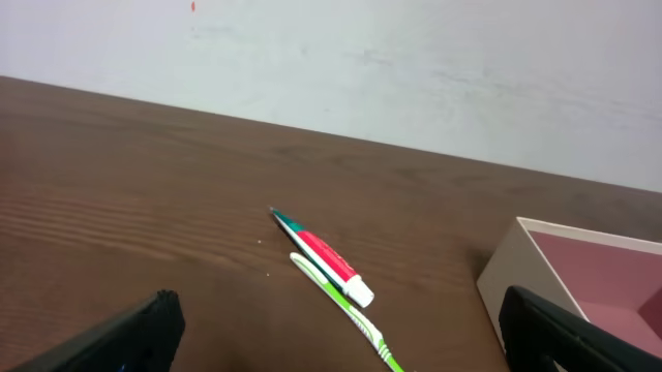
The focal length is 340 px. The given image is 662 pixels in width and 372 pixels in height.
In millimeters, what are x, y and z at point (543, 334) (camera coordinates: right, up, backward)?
(48, -34, -76)

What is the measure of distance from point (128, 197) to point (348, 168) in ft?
0.970

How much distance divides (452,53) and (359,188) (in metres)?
0.281

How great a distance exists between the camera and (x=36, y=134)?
0.438 metres

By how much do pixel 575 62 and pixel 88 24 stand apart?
79.9cm

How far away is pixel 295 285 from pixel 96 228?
0.660ft

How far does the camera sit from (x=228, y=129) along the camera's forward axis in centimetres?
55.9

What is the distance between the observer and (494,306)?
0.316 m

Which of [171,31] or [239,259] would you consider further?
[171,31]

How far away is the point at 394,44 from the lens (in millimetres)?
544

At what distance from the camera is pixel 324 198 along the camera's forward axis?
44.2 centimetres

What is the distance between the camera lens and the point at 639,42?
1.772 feet

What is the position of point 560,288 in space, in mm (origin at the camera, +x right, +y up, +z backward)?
(162, -73, -237)

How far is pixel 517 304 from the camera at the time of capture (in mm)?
87

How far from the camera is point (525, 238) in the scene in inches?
11.40

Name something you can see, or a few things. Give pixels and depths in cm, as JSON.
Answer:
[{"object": "toothpaste", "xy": [323, 253], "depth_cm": 32.6}]

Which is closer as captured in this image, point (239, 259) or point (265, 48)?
point (239, 259)
